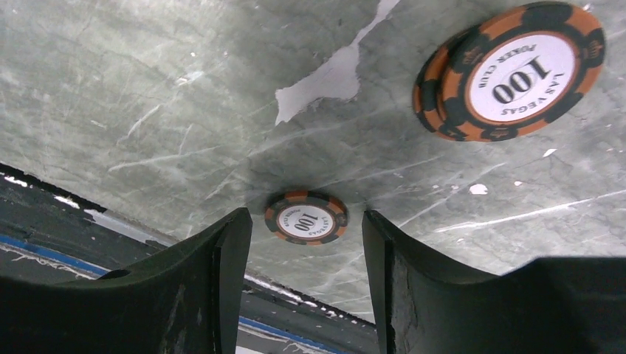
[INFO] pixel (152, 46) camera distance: 9.9 cm
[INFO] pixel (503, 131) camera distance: 9.8 cm
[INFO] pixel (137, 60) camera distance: 10.2 cm
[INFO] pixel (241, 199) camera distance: 14.9 cm
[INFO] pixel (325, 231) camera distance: 16.0 cm
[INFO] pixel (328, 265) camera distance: 18.8 cm
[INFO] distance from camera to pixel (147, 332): 6.0 cm
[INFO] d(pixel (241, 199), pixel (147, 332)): 9.1 cm
